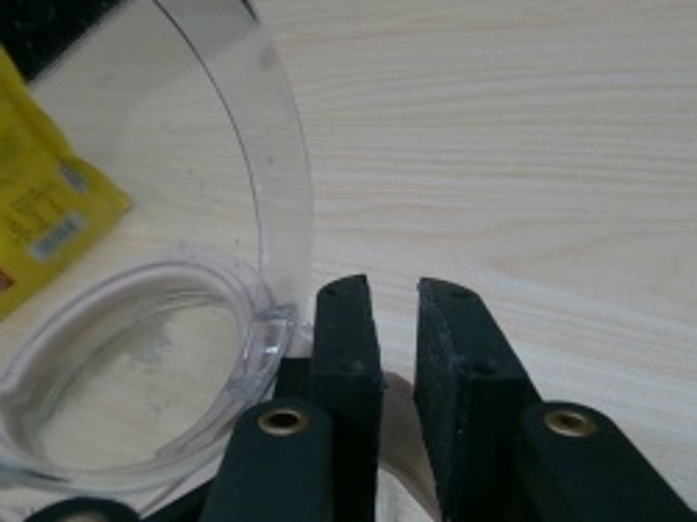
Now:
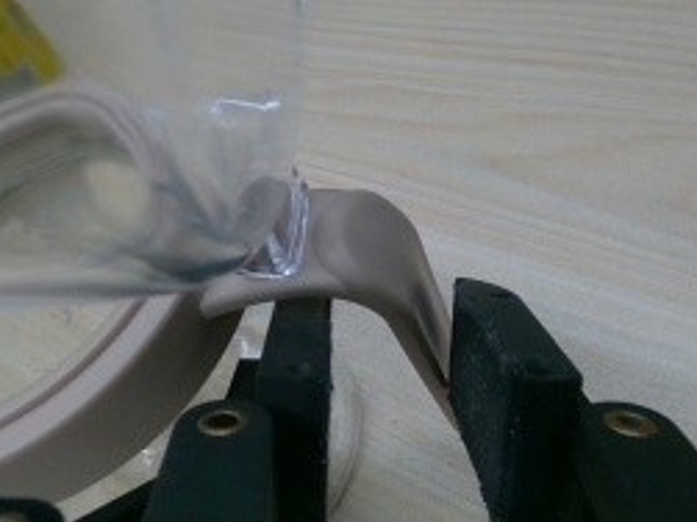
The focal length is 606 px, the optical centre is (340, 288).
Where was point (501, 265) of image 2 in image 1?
hidden
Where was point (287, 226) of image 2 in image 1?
moved
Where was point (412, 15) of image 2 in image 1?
[416, 142]
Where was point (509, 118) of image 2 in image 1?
[507, 225]
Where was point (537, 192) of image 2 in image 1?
[537, 288]
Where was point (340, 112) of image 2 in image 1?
[362, 230]
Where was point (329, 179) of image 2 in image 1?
hidden
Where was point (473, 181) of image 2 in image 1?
[482, 282]
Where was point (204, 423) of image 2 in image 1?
on the gripper
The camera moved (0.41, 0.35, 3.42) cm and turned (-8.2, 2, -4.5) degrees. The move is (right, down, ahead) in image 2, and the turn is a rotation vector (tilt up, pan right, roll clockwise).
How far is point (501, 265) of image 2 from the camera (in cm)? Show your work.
Same point in image 1: hidden, so can't triangulate
Estimated depth: about 17.9 cm
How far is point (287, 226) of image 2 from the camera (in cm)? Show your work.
Same point in image 1: it moved, so can't triangulate
Estimated depth: about 8.1 cm
